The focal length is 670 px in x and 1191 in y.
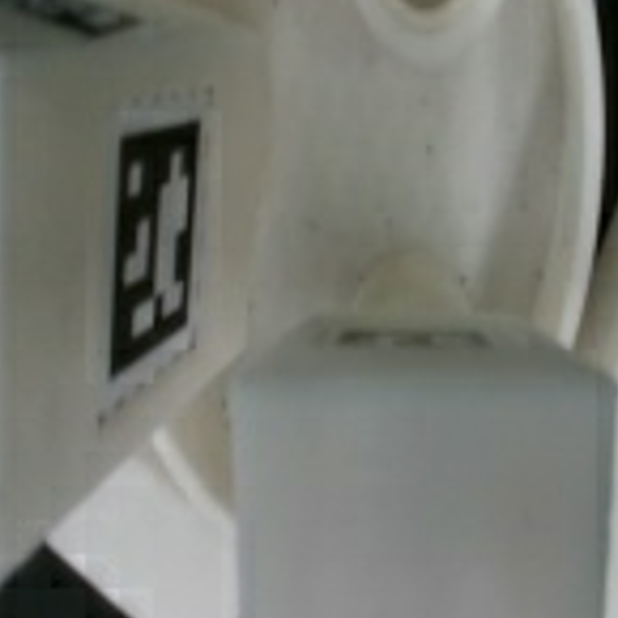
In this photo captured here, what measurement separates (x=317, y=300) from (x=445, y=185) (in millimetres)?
33

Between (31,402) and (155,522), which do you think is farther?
(155,522)

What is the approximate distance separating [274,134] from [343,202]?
0.057ft

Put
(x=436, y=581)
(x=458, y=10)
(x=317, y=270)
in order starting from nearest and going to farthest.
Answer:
(x=436, y=581), (x=458, y=10), (x=317, y=270)

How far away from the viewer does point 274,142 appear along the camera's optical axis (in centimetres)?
15.2

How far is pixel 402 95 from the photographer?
0.147 m

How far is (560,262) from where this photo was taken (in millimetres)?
144

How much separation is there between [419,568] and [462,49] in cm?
8.4

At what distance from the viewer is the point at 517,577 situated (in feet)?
0.233

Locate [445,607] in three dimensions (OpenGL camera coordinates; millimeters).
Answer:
(15, -18, -72)

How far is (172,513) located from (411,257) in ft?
0.200

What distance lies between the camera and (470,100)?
0.145 m

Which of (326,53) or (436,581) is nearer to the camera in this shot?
(436,581)

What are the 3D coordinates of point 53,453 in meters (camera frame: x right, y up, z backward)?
(-0.032, -0.010, -0.087)

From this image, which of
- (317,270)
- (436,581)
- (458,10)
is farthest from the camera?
(317,270)

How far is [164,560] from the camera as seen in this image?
14.7 centimetres

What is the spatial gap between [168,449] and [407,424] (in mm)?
84

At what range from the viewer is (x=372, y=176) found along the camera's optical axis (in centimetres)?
15.1

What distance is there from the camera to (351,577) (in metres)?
0.072

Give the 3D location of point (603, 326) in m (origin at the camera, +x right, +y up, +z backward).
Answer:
(0.061, -0.002, -0.135)

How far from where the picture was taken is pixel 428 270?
15.0cm

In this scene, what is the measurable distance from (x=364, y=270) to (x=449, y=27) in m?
0.036

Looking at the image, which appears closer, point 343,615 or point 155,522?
point 343,615
